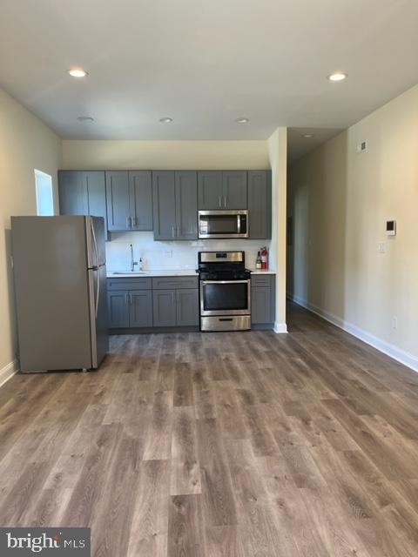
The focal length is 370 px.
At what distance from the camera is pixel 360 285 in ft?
15.7

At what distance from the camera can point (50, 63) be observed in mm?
2969

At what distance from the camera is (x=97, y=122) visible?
450 centimetres

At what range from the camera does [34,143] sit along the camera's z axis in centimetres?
429

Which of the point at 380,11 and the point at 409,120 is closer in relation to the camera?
the point at 380,11

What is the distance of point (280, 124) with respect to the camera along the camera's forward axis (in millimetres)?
4730

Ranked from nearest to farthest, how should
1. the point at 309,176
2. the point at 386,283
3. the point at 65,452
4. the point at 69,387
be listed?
1. the point at 65,452
2. the point at 69,387
3. the point at 386,283
4. the point at 309,176

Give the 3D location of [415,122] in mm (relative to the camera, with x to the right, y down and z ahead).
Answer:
(1997, -1509, 3600)

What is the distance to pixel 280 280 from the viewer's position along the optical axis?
5.12 metres

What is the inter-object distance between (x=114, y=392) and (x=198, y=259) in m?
2.81

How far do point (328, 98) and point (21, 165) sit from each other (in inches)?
130

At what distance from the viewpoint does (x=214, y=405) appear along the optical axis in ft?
9.71

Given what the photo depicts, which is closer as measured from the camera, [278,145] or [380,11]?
[380,11]

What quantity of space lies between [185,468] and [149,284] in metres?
3.17

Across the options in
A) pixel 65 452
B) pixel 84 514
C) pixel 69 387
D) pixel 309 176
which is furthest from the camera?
pixel 309 176

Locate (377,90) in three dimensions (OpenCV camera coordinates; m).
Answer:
(1.66, -1.85, 3.67)

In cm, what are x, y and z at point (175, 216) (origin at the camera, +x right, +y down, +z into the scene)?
(-48, -89, 532)

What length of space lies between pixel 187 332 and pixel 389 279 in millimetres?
2669

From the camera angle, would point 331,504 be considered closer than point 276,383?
Yes

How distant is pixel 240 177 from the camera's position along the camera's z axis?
5.31 metres

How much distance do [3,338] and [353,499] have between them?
318 cm

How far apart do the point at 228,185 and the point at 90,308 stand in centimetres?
271

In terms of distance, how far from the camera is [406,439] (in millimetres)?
2414
